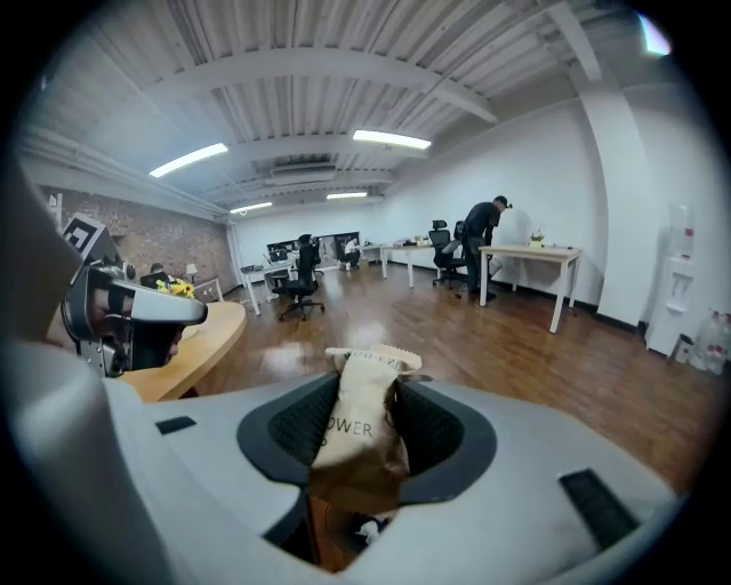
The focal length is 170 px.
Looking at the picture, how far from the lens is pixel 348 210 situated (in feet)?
19.105

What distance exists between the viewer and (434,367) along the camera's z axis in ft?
3.744

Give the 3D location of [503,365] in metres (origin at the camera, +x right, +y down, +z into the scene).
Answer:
(0.994, 0.524, 0.996)

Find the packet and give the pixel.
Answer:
(363, 426)

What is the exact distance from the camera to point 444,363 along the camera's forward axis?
1153 millimetres

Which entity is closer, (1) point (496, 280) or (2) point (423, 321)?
(2) point (423, 321)

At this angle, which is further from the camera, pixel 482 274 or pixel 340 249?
pixel 340 249

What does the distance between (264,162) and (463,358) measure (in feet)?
15.187

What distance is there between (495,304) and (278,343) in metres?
2.658

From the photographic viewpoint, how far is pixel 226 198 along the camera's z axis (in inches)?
137.04

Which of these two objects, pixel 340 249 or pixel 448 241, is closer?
pixel 448 241

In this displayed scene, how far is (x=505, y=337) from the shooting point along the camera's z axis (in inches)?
50.36

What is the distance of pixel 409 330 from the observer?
1691 millimetres

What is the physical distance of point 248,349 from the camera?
1.638 meters

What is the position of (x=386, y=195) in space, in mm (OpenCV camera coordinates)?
(714, -3162, 5226)

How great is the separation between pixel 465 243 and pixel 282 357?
8.504ft

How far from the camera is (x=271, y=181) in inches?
126.20

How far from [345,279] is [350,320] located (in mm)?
2502
